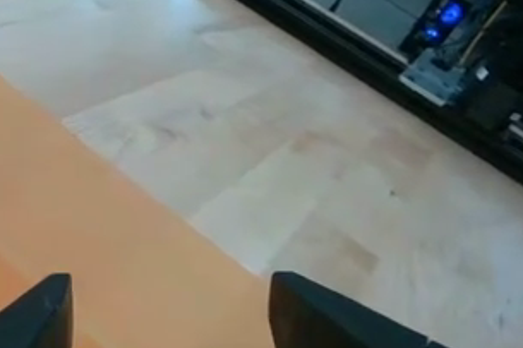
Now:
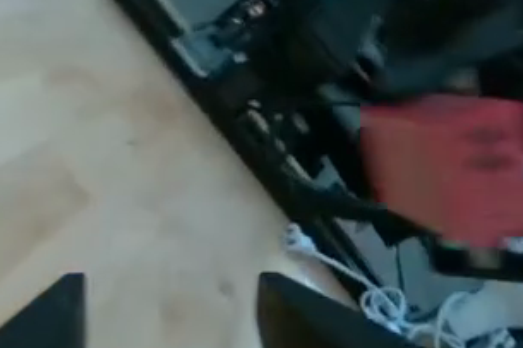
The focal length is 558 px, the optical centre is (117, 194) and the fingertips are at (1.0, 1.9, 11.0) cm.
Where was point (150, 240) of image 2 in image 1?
[453, 292]
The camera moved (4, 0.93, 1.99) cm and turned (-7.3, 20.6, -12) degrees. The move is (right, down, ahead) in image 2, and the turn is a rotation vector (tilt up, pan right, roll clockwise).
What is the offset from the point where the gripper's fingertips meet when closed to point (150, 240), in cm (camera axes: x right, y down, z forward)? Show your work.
In image 1: (453, 292)
Lens distortion: too large to triangulate
Estimated depth ≈ 37.4 cm
Right of the camera = (x - centre x) × depth / focal length = (150 - 117) × 37.4 / 558 = 2.2 cm
Down from the camera = (y - centre y) × depth / focal length = (240 - 194) × 37.4 / 558 = 3.1 cm
Offset = (right, down, depth) - fingertips = (2.2, 3.1, 37.4) - (1.0, 1.9, 11.0) = (1.2, 1.2, 26.4) cm
Between the fingers? no
